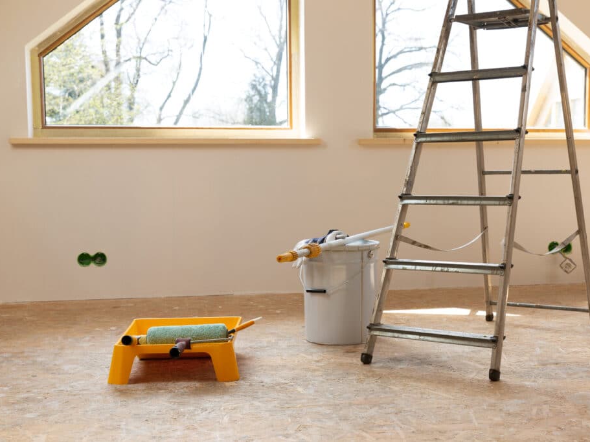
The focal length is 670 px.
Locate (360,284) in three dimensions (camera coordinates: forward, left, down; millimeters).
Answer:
(2837, -278, 270)

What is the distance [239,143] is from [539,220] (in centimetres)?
194

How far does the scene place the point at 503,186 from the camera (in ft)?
13.6

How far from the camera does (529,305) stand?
3.07m

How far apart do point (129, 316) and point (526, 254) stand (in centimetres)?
245

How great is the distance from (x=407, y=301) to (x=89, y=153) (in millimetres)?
2000

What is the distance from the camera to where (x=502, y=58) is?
428cm

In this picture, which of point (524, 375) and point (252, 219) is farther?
point (252, 219)

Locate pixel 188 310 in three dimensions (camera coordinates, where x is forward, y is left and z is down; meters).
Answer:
(3.57, 0.57, 0.48)

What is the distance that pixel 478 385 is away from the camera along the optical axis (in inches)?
87.8

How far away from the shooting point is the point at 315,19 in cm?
395

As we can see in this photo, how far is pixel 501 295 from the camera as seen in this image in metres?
2.33

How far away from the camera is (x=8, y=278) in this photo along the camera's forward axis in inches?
151

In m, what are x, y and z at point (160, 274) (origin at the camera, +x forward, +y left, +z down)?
(3.95, 0.79, 0.32)

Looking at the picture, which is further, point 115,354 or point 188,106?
point 188,106

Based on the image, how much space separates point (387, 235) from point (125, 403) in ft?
7.66

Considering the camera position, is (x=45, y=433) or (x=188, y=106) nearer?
(x=45, y=433)

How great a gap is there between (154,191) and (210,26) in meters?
1.05

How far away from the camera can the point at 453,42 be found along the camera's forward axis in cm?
422

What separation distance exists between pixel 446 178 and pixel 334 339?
5.53ft

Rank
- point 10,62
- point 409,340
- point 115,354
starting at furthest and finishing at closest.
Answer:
1. point 10,62
2. point 409,340
3. point 115,354

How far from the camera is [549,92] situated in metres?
4.27

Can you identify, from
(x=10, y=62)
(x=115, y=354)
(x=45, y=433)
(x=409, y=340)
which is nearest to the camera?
(x=45, y=433)
